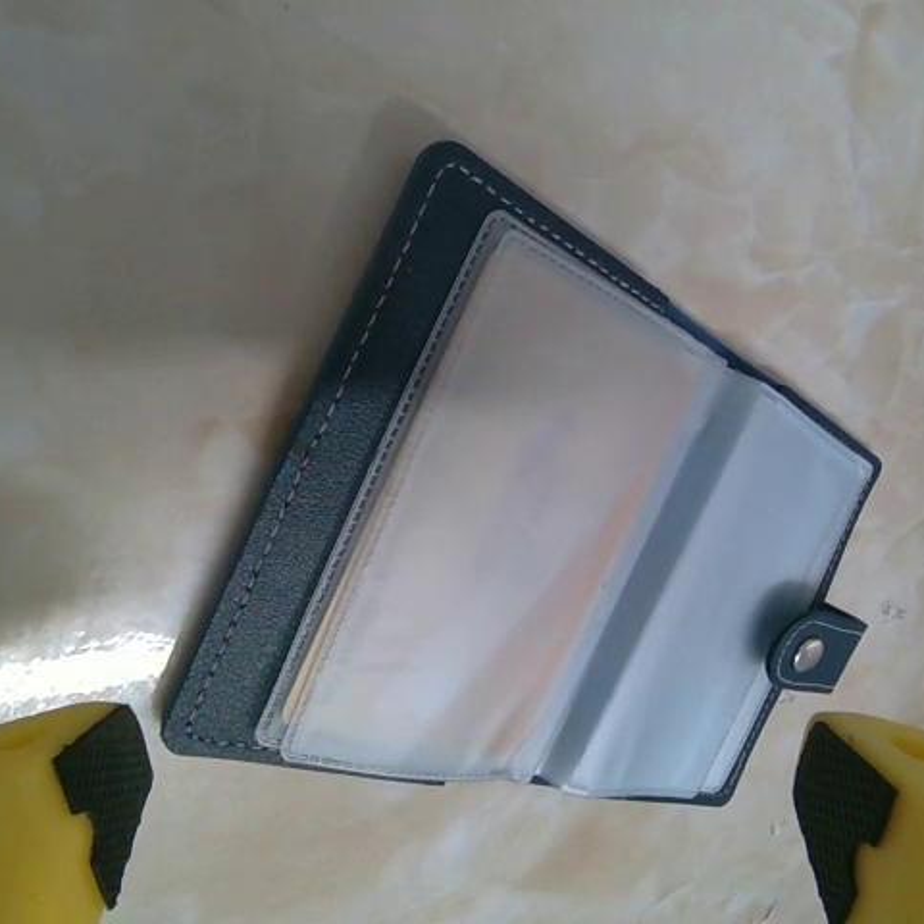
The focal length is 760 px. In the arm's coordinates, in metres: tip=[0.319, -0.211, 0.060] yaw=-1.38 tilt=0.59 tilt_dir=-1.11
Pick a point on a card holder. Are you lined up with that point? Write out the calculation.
Card holder: pixel (514, 520)
Going straight down, the gripper lands at: (344, 619)
Offset right in the image ≈ 0.033 m
Offset up in the image ≈ 0.011 m
Image right, in the arm's axes = (cos(yaw), sin(yaw)) = (cos(-1.38), sin(-1.38)) = (0.190, -0.982)
Image up, in the arm's axes = (-sin(yaw), cos(yaw)) = (0.982, 0.190)
Move = offset right × image right + offset up × image up = 0.033 × (0.190, -0.982) + 0.011 × (0.982, 0.190) = (0.017, -0.030) m
Target = tip + move = (0.319, -0.211) + (0.017, -0.030) = (0.336, -0.241) m
Distance to move = √(0.017² + (-0.030)²) = 0.034 m
Lined up (within 0.02 m)? 0.034 ≥ 0.02, so no
